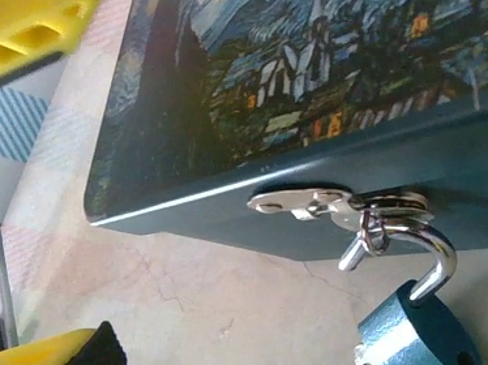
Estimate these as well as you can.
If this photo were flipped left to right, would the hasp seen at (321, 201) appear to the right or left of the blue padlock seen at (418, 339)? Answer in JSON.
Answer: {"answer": "right"}
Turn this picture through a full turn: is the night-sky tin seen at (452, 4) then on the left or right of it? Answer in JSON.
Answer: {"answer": "right"}
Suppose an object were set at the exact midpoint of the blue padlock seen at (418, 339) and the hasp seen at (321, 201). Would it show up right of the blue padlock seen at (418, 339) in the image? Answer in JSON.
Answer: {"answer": "no"}
